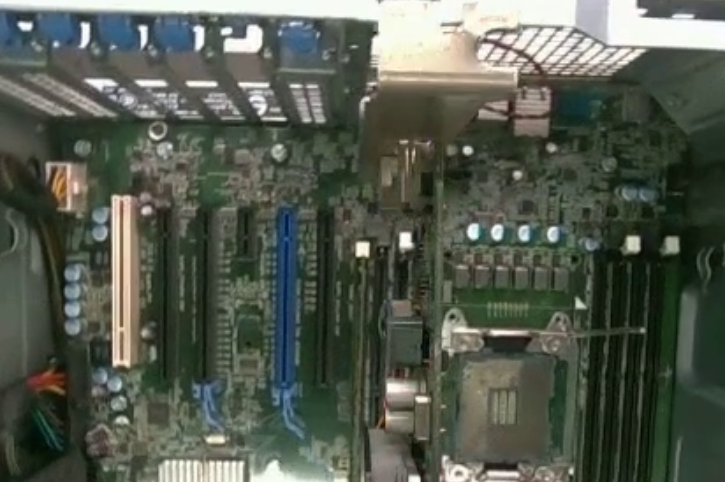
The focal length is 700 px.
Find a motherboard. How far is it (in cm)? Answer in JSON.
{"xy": [250, 294], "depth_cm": 35.9}
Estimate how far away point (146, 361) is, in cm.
36.0
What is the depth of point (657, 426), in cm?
36.8
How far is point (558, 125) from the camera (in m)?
0.352
